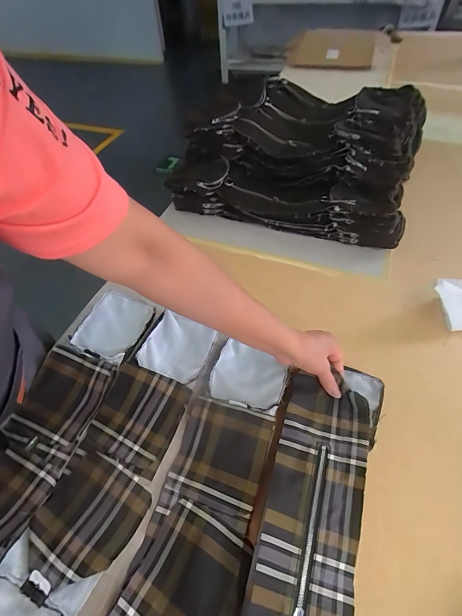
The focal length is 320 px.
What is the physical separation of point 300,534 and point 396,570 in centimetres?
11.4

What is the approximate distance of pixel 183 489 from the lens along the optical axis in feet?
1.373

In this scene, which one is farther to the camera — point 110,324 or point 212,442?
point 110,324

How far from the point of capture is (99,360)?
0.523 meters

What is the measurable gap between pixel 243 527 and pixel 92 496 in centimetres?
19.6

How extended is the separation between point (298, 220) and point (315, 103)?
0.473 metres

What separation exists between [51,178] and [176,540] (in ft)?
1.337

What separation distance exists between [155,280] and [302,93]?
3.031ft

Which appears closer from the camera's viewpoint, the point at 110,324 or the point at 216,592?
the point at 216,592

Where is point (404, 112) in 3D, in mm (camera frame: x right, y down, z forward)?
(387, -436, 719)

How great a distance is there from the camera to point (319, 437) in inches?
17.46

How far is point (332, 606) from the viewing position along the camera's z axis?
341 mm

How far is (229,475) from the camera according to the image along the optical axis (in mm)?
428

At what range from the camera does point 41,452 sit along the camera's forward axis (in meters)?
0.453

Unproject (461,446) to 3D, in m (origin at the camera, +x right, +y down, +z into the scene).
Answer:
(0.311, 0.187, 0.435)

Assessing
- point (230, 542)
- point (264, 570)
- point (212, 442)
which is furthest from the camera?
point (212, 442)

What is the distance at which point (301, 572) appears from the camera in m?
0.357

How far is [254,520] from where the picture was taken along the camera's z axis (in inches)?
15.67

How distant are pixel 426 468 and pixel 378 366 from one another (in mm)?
157

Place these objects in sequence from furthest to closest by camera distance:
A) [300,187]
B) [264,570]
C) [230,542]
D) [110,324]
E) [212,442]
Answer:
[300,187], [110,324], [212,442], [230,542], [264,570]

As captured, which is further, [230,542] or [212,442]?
[212,442]

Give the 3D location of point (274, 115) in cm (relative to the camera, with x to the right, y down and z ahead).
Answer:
(11.3, -50.6, 84.5)

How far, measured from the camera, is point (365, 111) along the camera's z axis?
0.736 metres
